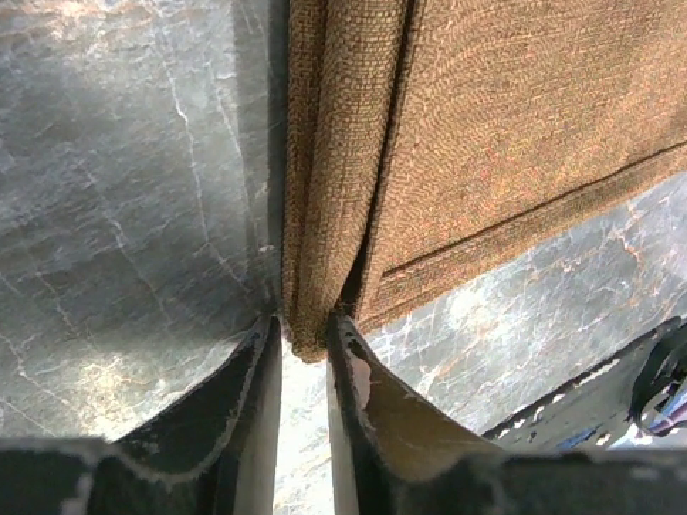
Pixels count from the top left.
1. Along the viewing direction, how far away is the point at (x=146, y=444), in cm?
7.3 cm
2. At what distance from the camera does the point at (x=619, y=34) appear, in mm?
171 mm
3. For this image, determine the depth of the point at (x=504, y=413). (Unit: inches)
11.5 in
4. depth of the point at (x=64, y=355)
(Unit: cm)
11.6 cm
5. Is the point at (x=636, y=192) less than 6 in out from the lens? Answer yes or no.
No
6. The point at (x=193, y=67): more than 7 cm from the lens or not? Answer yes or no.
Yes
